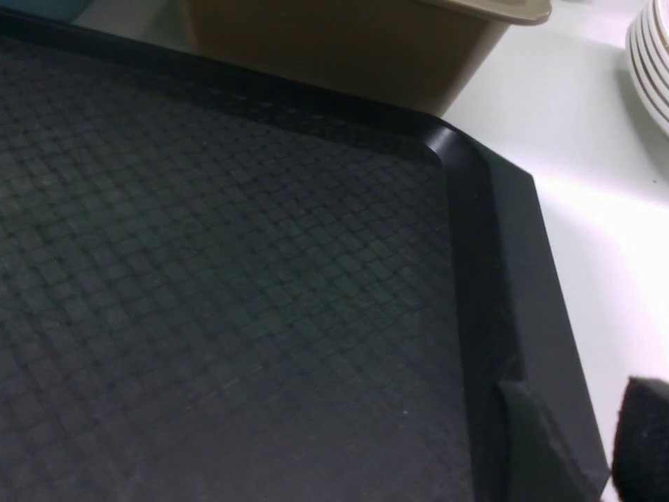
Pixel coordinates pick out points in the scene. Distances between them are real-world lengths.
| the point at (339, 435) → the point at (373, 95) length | 240 millimeters |
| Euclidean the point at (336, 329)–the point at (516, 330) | 74 millimeters |
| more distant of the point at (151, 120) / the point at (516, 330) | the point at (151, 120) |
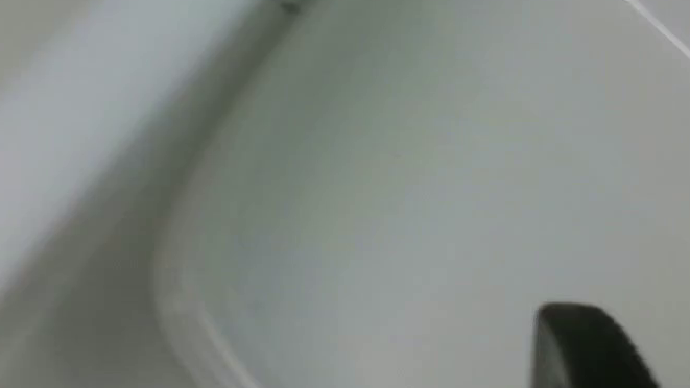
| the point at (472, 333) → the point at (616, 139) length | 92 millimeters |
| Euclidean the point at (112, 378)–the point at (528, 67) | 167 millimeters |
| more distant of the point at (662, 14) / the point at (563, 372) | the point at (662, 14) |
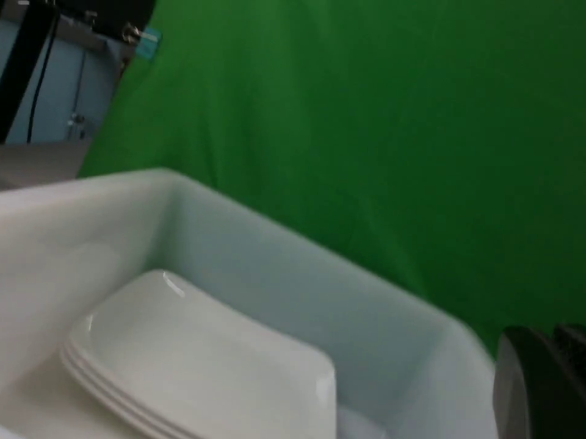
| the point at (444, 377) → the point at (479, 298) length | 146 millimeters |
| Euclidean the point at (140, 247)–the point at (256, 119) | 216 millimeters |
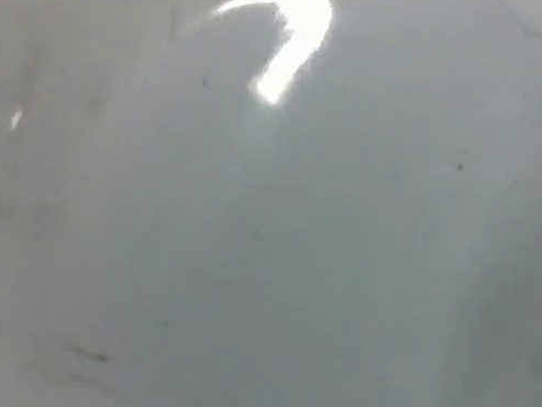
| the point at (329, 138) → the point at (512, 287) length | 35 millimeters |
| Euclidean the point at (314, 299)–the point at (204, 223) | 21 millimeters |
